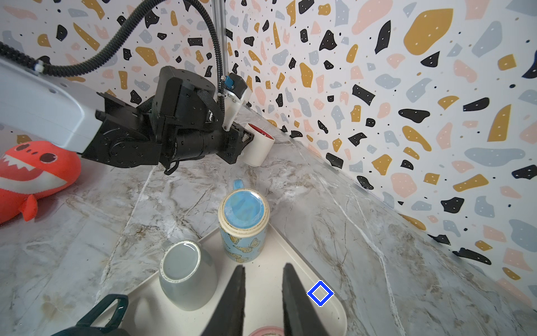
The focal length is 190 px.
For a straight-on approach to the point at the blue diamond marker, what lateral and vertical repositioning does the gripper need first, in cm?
Right 9.8 centimetres and down 25.1 centimetres.
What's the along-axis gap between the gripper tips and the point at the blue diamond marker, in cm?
Around 14.5 centimetres.
